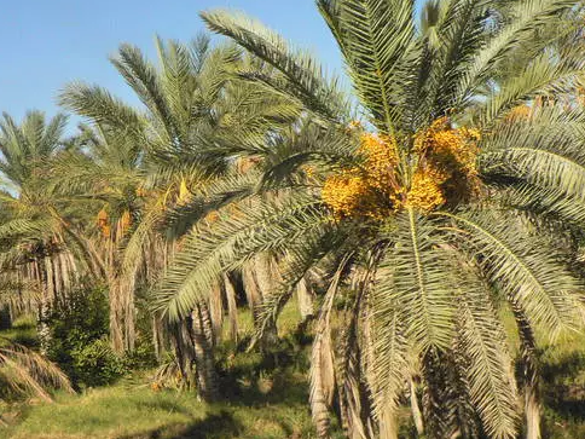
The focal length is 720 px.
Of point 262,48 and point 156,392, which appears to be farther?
point 156,392

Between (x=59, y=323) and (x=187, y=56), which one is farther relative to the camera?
(x=59, y=323)

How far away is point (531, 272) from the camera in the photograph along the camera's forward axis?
7.09 m

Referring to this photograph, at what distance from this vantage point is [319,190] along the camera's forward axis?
8.93 metres

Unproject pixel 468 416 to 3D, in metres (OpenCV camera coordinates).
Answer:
(2.27, 2.54, 9.28)

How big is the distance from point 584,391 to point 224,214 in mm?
8584

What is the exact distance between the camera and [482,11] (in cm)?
807

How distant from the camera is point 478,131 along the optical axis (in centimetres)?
828

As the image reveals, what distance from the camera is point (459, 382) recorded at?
8954 mm

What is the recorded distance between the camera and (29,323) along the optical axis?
3009 cm

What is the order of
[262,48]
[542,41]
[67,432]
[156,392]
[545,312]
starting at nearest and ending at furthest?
1. [545,312]
2. [262,48]
3. [542,41]
4. [67,432]
5. [156,392]

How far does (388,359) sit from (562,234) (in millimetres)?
2885

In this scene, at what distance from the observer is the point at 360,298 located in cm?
852

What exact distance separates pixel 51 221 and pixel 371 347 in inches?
347

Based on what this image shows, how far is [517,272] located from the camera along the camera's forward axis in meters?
7.18

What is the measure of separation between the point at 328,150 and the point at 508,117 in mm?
2264

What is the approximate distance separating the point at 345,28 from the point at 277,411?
28.9 feet

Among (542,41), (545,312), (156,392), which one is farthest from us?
(156,392)

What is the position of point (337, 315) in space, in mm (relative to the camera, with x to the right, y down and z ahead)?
(1075, 2267, 17067)

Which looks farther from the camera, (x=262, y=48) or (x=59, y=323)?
(x=59, y=323)

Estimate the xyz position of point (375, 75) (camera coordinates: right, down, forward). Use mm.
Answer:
(886, -1540, 7797)

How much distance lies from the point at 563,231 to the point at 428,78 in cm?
249

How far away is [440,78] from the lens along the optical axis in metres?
8.11
